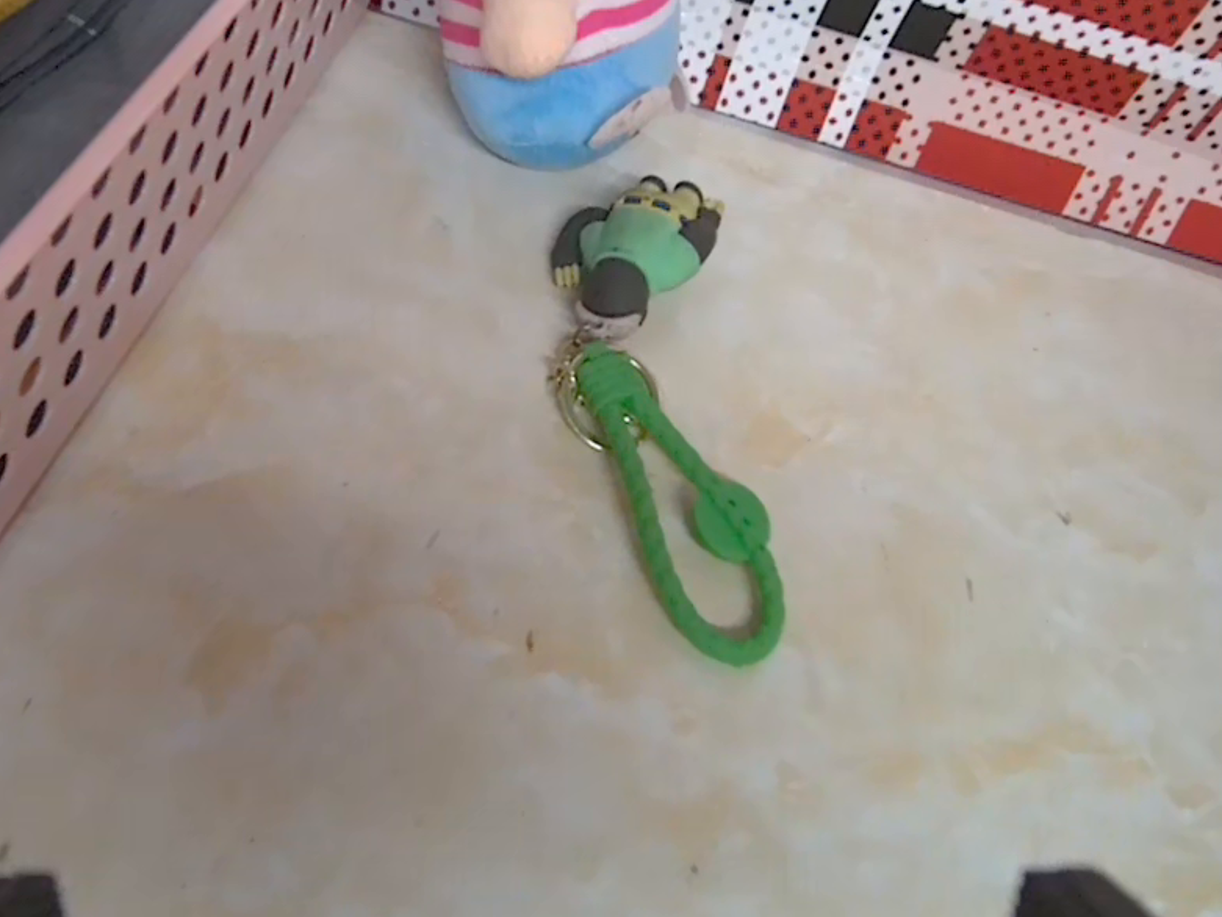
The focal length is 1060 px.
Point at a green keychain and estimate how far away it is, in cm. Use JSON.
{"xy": [637, 246], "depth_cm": 32.1}
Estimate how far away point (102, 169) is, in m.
0.21
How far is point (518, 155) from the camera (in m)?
0.34
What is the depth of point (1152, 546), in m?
0.33
